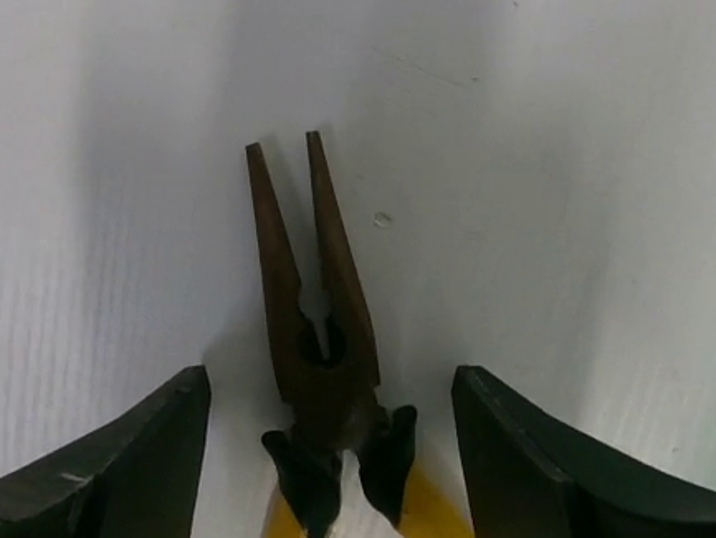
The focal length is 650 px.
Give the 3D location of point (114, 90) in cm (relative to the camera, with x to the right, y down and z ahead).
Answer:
(-5.1, -3.7, 13.4)

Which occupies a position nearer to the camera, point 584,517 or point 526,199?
point 584,517

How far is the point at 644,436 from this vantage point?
152 millimetres

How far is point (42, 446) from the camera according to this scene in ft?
0.488

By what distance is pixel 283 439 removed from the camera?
144 millimetres

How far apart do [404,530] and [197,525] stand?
50 millimetres

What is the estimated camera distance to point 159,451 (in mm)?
112

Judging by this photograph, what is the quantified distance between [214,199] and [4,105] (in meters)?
0.048

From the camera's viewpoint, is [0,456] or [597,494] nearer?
[597,494]

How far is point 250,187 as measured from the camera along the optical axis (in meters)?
0.139

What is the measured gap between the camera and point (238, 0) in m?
0.132

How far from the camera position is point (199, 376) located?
0.465 feet

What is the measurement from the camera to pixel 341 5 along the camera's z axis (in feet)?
0.434

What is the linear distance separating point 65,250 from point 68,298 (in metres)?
0.011

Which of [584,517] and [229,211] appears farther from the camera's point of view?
[229,211]

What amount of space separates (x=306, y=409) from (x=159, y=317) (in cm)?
3.9

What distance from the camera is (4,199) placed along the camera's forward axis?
0.452ft

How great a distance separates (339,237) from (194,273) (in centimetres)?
3.3

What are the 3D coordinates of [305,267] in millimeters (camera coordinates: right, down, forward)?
(-12, 0, 142)

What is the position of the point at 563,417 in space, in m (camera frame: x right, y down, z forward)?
(0.047, 0.034, 0.150)

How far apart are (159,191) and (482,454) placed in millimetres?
86
